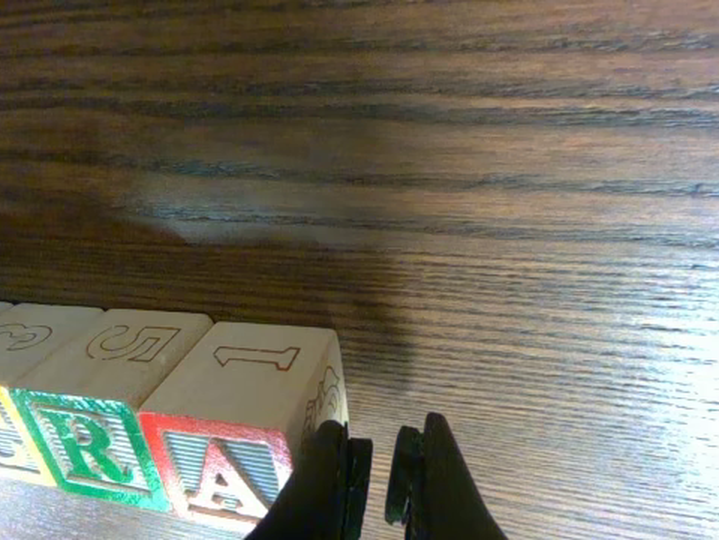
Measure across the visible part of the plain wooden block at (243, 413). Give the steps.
Real size ≈ 4.5 cm
Endpoints: (170, 497), (318, 329)
Size in pixels = √((318 − 170)² + (497 − 329)²) = 224 px
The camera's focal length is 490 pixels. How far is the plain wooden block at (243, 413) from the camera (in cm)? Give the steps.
Depth = focal length × real size / size in pixels = 490 × 4.5 / 224 = 9.8 cm
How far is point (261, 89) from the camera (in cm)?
8.8
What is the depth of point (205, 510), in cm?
9.8
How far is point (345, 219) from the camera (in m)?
0.095
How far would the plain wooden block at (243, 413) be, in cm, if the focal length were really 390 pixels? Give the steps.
Depth = focal length × real size / size in pixels = 390 × 4.5 / 224 = 7.8 cm
